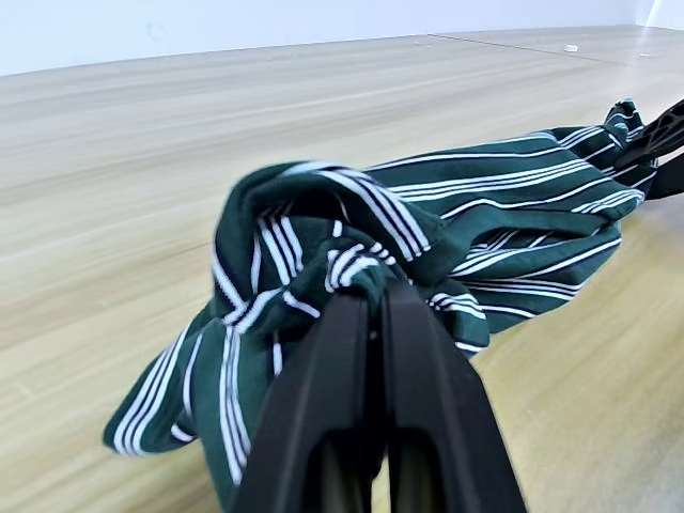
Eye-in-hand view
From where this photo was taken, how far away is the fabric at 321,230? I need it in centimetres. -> 9.6
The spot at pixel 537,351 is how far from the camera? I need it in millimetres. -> 162
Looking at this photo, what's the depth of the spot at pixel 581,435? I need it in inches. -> 5.3
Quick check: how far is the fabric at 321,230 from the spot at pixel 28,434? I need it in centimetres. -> 15.2
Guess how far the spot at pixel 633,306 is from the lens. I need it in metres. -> 0.185
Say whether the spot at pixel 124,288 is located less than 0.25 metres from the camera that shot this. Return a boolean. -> True
